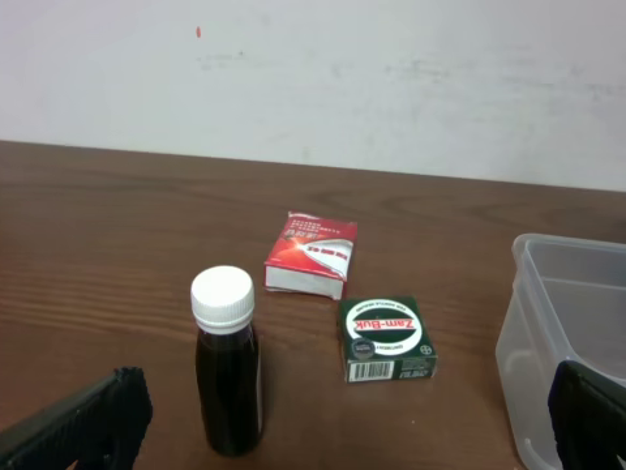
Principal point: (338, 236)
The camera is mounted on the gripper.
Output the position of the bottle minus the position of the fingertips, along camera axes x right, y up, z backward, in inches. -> [-2.1, -1.0, -4.4]
